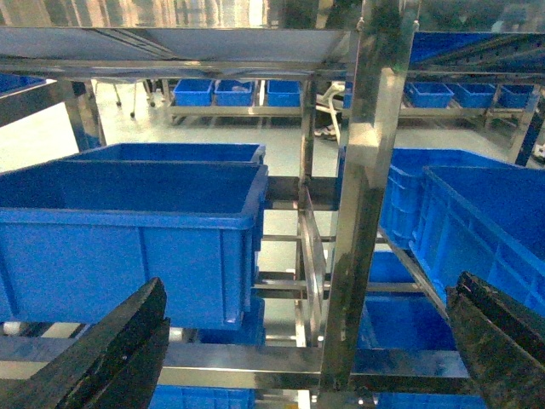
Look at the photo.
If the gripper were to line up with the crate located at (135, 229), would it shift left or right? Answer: My answer: left.
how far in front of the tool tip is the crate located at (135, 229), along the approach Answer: About 10.7 in along the axis.
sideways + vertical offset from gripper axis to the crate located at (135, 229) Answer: Move 7.1 in to the left and 6.2 in down.
